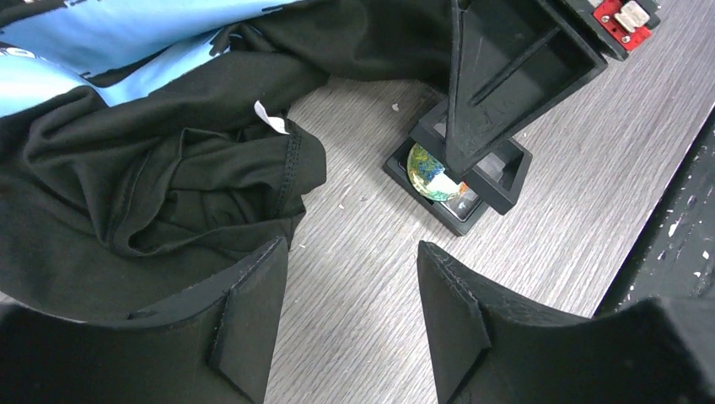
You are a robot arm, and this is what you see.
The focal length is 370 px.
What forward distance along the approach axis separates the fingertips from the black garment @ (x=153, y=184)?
47 mm forward.
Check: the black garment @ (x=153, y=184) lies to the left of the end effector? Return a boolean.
True
